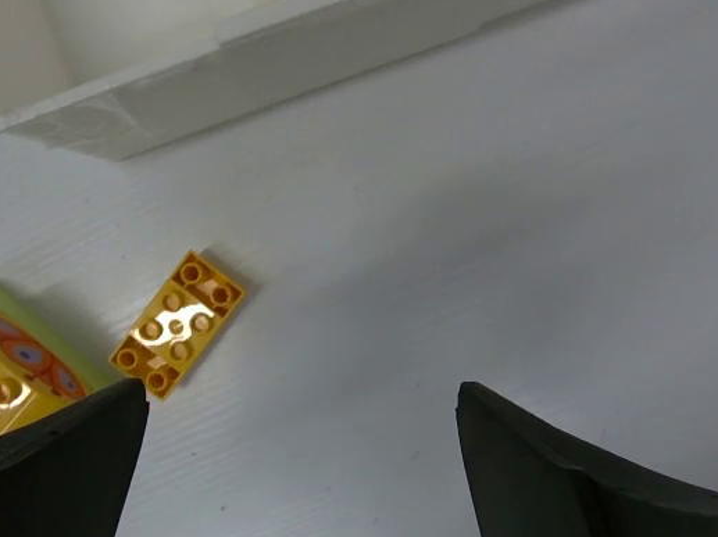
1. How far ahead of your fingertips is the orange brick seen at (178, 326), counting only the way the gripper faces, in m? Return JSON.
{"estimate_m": 0.074}
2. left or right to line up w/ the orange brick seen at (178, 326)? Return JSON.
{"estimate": "left"}
